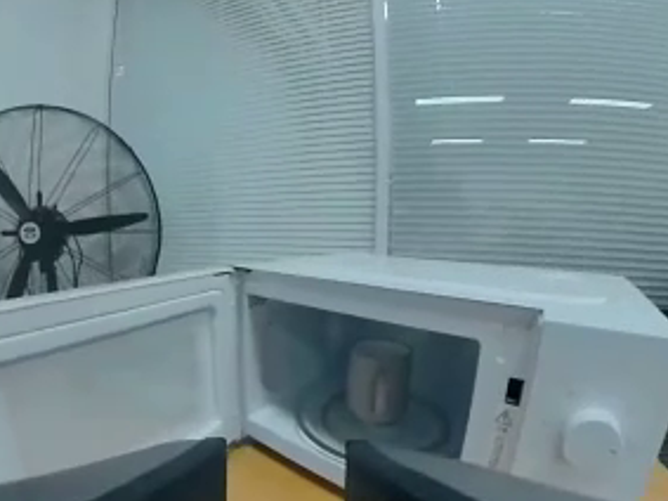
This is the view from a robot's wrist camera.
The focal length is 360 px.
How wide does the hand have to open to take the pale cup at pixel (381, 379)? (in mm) 77 millimetres wide.
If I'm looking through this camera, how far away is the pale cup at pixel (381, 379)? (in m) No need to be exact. Its depth is about 0.42 metres.
